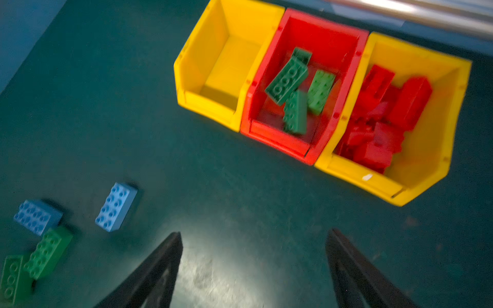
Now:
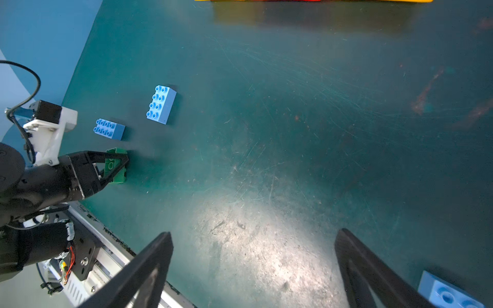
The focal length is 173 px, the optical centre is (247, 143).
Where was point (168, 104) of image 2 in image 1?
[125, 208]
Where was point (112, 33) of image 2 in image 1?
[57, 77]
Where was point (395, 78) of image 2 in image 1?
hidden
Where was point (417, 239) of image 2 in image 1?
out of view
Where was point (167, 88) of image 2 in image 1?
[127, 191]
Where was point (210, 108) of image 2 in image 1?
[175, 225]
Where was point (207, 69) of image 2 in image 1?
[177, 176]
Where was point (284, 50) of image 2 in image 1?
[259, 185]
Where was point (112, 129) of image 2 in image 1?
[44, 223]
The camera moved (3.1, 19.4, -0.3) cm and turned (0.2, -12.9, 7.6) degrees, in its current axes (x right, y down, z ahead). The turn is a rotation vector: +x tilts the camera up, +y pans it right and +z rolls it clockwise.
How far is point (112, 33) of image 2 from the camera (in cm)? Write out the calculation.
In image 1: (57, 77)
Lens distortion: small, but non-square pixels can throw off triangulation
Estimated depth ≈ 46.7 cm
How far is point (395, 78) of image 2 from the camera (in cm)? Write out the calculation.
In image 1: hidden, so can't triangulate
Estimated depth ≈ 21.1 cm
